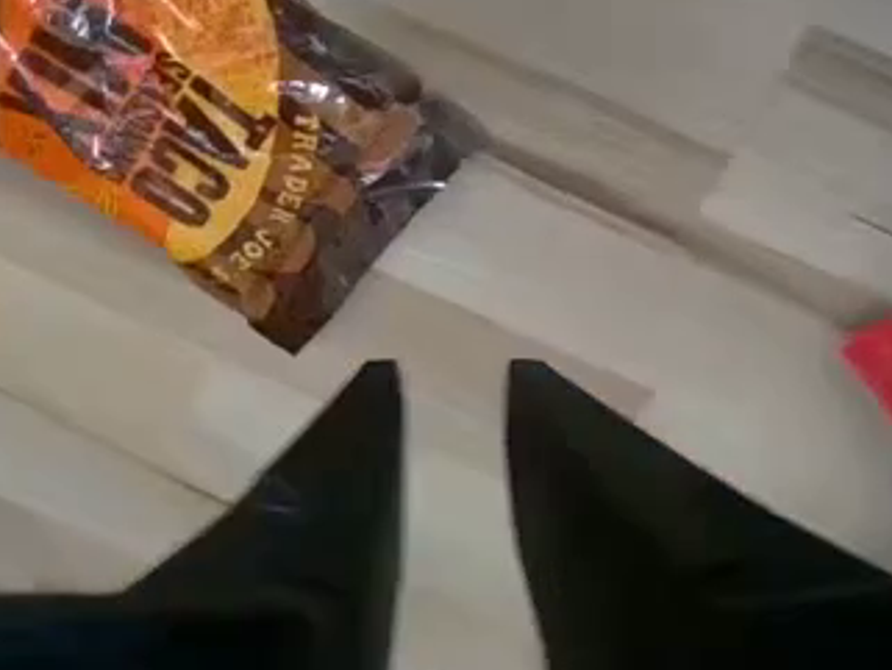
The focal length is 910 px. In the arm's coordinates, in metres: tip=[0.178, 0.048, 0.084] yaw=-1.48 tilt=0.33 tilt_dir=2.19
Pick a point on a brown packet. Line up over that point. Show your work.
Brown packet: at (76, 34)
Where the gripper would land: (564, 130)
Offset right in the image ≈ -0.099 m
Offset up in the image ≈ 0.017 m
Image right, in the arm's axes = (cos(yaw), sin(yaw)) = (cos(-1.48), sin(-1.48)) = (0.091, -0.996)
Image up, in the arm's axes = (-sin(yaw), cos(yaw)) = (0.996, 0.091)
Move = offset right × image right + offset up × image up = -0.099 × (0.091, -0.996) + 0.017 × (0.996, 0.091) = (0.008, 0.100) m
New position = tip + move = (0.178, 0.048) + (0.008, 0.100) = (0.186, 0.148) m
Length of the move = √(0.008² + 0.100²) = 0.100 m
Lined up before the move (within 0.02 m)? 0.100 ≥ 0.02, so no
